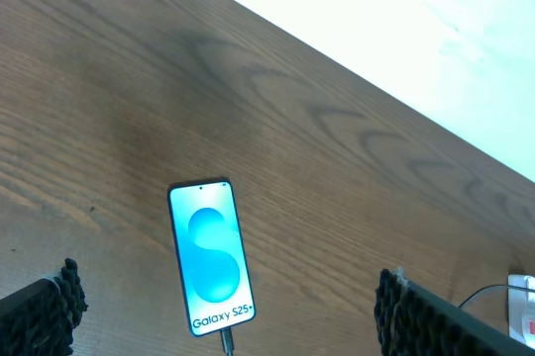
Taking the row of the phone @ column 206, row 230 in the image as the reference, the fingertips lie below it.
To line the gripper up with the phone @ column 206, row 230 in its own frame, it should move 3 cm to the left and 13 cm down.
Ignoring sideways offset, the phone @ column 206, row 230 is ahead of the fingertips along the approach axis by 22 cm.
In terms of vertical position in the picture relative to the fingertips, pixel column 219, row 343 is further down.
